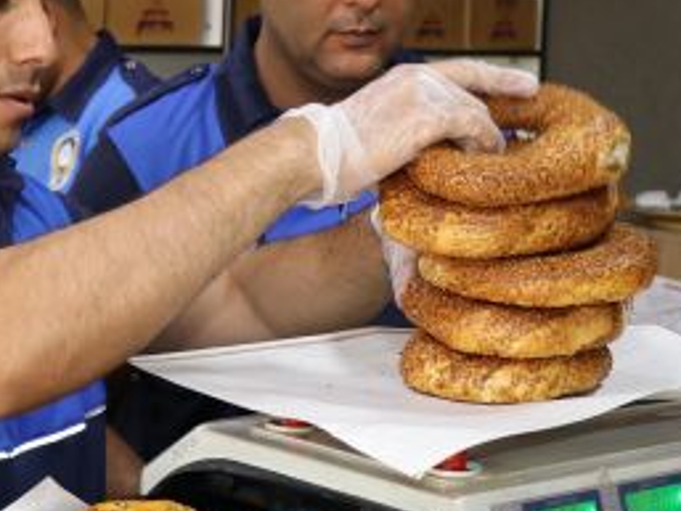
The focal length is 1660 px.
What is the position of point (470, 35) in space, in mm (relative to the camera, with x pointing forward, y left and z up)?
(5280, -413, 701)

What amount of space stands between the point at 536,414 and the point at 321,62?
1.11 meters

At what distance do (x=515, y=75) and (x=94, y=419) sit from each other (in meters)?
0.59

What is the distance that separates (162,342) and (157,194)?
571mm

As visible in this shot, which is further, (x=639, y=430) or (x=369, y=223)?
(x=369, y=223)

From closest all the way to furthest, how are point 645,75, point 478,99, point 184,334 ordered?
1. point 478,99
2. point 184,334
3. point 645,75

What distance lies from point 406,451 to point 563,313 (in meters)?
0.26

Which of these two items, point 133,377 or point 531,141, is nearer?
point 531,141

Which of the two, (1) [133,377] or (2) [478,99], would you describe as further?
(1) [133,377]

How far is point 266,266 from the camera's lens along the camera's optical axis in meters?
2.07

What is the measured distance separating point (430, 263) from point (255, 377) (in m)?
0.20

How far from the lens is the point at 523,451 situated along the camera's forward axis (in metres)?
1.41

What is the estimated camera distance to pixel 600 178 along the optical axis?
1517 mm

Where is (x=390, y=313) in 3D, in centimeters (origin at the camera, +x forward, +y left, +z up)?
(228, -7, -8)

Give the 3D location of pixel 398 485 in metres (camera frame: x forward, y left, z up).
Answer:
(1.31, -0.05, -0.18)

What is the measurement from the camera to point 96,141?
2.54 meters

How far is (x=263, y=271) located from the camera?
81.4 inches

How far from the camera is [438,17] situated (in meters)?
5.13

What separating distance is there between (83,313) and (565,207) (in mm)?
450

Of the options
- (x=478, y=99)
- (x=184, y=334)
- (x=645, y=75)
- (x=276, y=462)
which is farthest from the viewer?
(x=645, y=75)

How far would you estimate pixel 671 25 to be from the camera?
216 inches

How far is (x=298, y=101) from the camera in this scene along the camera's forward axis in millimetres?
2505

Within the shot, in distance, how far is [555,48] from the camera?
578 centimetres
